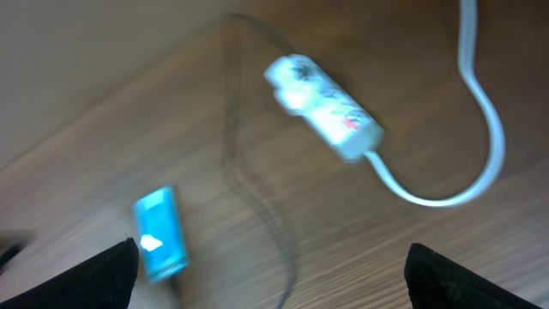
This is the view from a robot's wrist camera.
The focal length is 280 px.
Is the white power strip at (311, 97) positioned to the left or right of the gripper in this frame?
right

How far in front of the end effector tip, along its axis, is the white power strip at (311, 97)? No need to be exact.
approximately 0.34 metres

